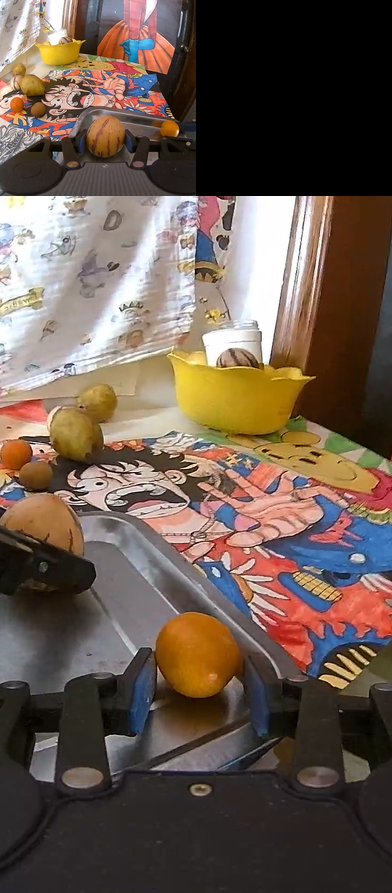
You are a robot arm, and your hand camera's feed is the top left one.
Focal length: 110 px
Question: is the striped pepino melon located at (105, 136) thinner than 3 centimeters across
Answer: no

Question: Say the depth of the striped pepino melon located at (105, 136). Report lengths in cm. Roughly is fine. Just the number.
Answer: 12

